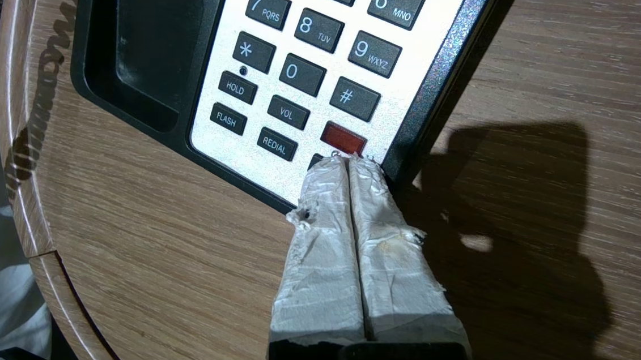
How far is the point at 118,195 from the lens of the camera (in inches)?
7.54

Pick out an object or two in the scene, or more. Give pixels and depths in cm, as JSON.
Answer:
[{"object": "white keypad", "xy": [313, 70], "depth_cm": 12.0}, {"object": "red key", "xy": [343, 138], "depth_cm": 12.1}]

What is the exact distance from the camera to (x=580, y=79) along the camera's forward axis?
0.12 meters

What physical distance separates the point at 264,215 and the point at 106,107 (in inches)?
3.21

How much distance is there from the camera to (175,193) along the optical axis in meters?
0.18

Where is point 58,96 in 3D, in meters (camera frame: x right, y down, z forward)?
(-0.143, -0.046, 0.196)

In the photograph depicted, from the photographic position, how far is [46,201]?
20.8cm

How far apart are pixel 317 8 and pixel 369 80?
0.094ft

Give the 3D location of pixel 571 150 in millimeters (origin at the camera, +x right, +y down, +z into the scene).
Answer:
(85, -10, 124)

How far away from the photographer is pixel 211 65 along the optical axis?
0.13m

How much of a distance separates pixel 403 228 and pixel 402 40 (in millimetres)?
57

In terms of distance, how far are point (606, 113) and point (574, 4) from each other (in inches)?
1.45

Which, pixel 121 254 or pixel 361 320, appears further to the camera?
pixel 121 254

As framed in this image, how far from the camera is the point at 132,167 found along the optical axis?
0.19 metres

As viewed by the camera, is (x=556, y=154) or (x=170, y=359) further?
(x=170, y=359)

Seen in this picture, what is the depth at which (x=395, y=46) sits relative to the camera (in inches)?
4.28

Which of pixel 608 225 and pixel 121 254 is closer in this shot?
pixel 608 225

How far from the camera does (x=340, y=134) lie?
0.397ft
